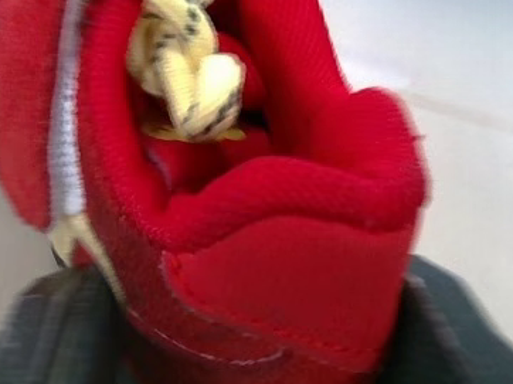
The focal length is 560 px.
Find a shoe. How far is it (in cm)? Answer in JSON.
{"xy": [158, 101], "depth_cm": 8.2}
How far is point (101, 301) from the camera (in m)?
0.076
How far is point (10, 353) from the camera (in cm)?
6.4
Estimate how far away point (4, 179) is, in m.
0.085
